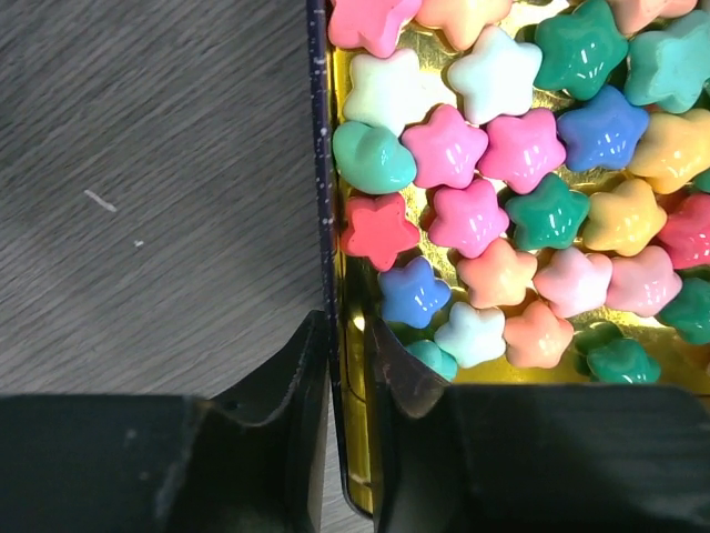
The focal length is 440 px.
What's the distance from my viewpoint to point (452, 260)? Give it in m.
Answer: It's roughly 0.143 m from the lens.
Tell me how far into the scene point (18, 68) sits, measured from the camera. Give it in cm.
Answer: I'd estimate 12.7 cm.
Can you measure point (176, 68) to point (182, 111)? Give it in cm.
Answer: That's roughly 1.2 cm.
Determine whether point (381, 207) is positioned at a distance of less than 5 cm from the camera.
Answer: no
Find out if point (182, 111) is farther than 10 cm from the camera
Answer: yes
